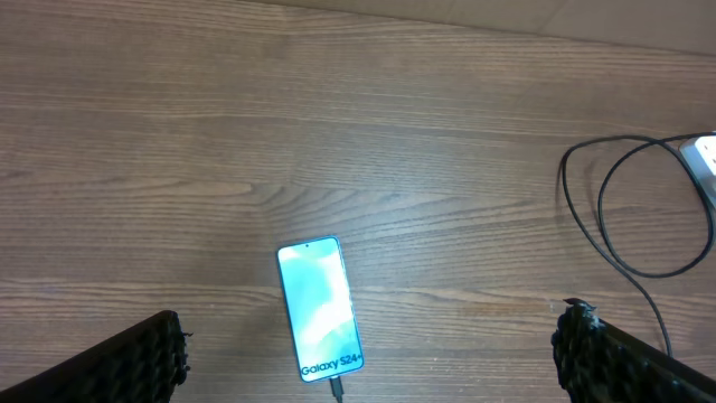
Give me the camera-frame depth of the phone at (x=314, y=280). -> 43.2 cm
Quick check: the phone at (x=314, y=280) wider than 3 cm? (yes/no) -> Yes
